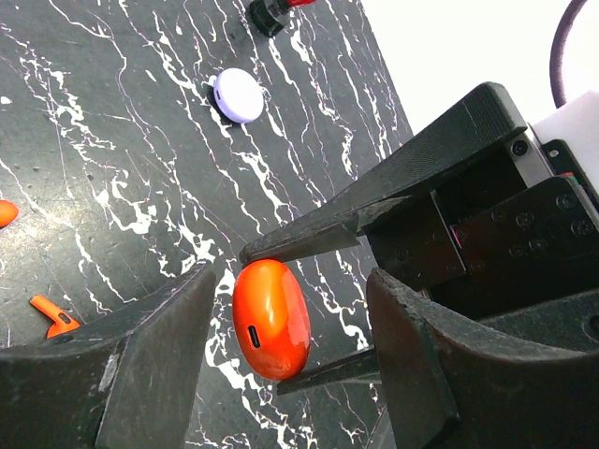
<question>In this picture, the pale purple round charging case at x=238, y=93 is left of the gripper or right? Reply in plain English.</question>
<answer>It's left for the pale purple round charging case.</answer>
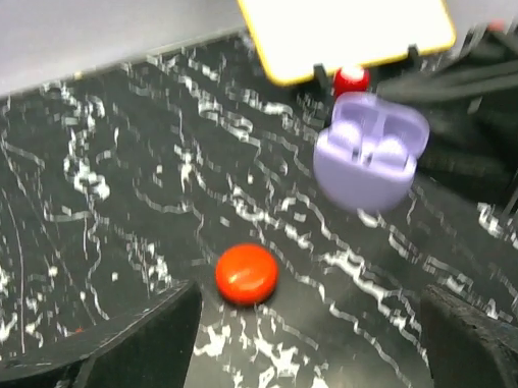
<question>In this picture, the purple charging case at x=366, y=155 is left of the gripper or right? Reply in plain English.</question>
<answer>It's right for the purple charging case.</answer>
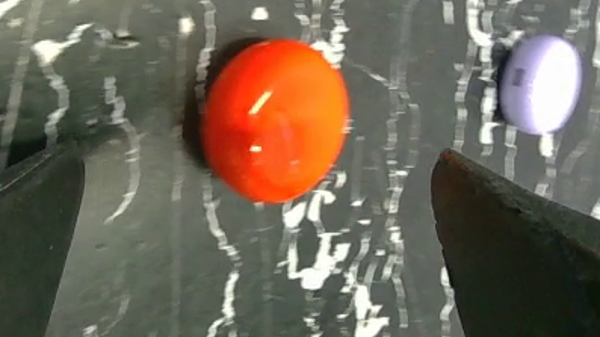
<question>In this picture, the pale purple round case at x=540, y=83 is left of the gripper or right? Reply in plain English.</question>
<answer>It's right for the pale purple round case.</answer>
